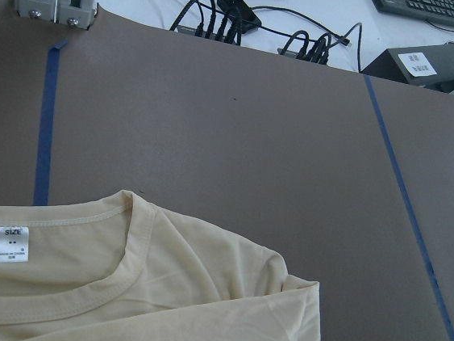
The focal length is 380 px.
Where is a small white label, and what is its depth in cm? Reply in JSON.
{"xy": [11, 250], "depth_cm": 26.0}
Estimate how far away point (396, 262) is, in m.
0.396
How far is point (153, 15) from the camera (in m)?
0.559
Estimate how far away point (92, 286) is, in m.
0.268
